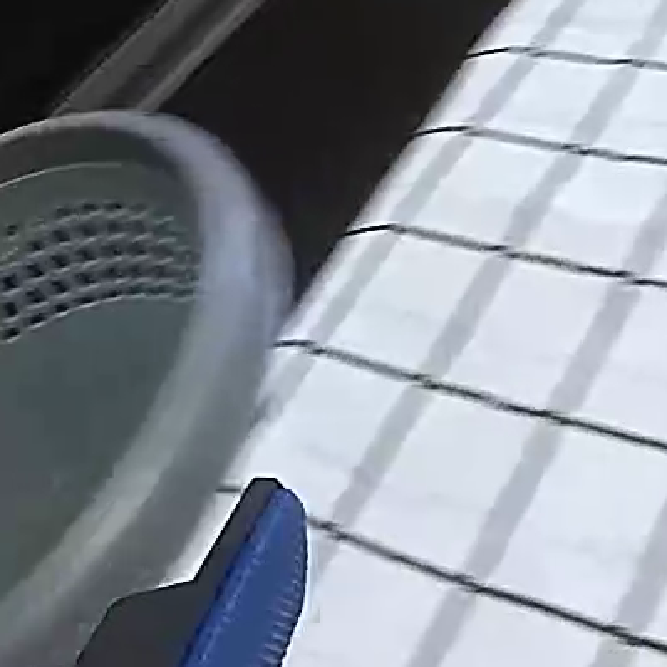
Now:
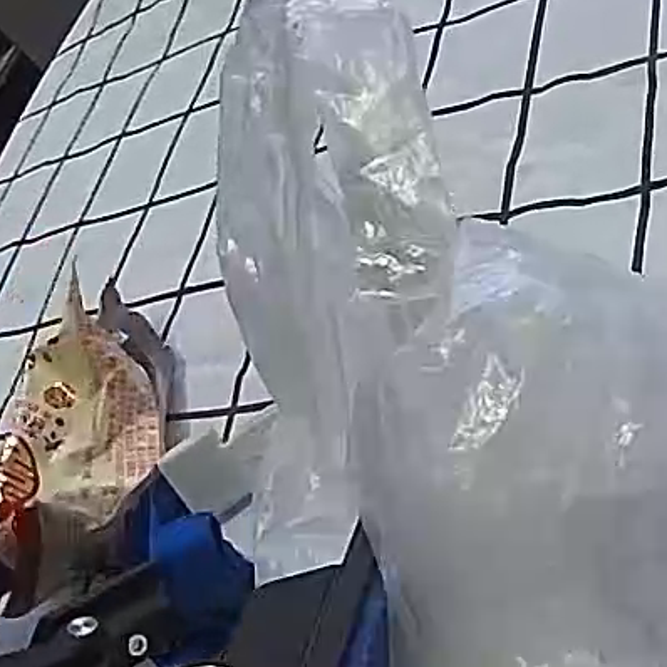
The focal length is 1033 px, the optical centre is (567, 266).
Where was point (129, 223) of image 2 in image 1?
out of view
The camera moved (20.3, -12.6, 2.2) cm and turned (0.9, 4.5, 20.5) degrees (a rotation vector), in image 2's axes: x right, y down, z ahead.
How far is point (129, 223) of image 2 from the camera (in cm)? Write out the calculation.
Same point in image 1: out of view, so can't triangulate
Estimated depth ~ 35.2 cm
